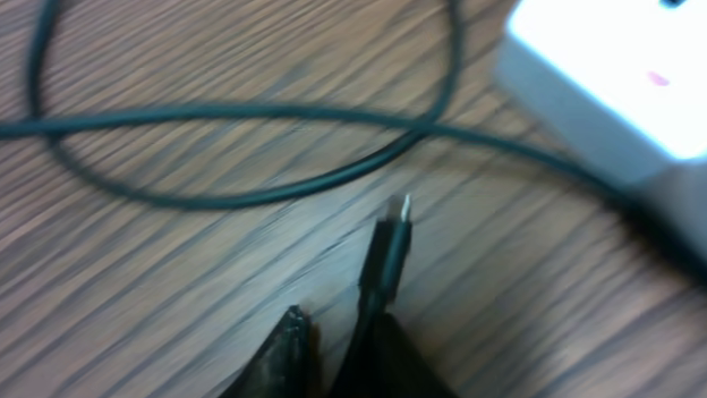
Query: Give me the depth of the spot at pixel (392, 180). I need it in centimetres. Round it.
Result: Depth: 11 centimetres.
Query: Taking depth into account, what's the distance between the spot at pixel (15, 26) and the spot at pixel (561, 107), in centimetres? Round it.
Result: Best guess: 19 centimetres.
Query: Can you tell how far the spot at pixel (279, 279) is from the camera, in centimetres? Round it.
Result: 10 centimetres from the camera.
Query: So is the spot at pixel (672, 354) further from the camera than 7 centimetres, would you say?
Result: yes
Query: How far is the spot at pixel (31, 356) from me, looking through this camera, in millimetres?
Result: That's 99 millimetres.
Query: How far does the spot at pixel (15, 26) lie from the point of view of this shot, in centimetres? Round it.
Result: It's 13 centimetres away.
